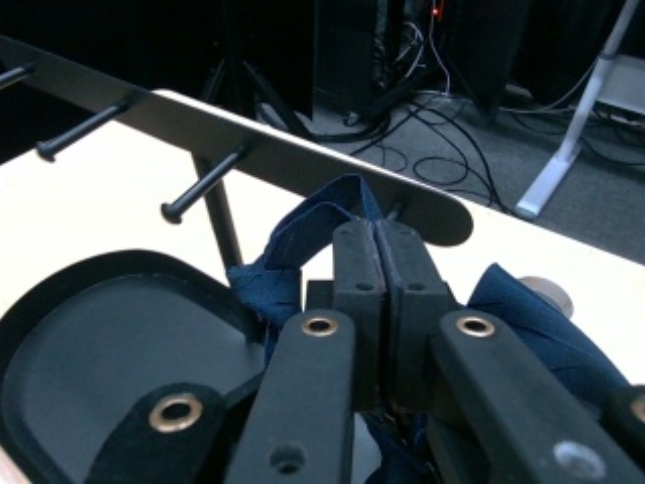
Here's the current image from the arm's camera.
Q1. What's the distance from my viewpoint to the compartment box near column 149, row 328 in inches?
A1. Compartment box not found.

Q2. Determine whether the bar near column 212, row 132 is positioned at a distance of less than 17 inches from the camera. (yes/no)
A2. Yes.

Q3. Give the pixel coordinates of a peg.
A3. column 202, row 190

Q4. What is the distance between the camera and the point at column 462, row 101 in inches?
A4. 71.1

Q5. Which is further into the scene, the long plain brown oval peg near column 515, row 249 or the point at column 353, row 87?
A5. Long plain brown oval peg not found.

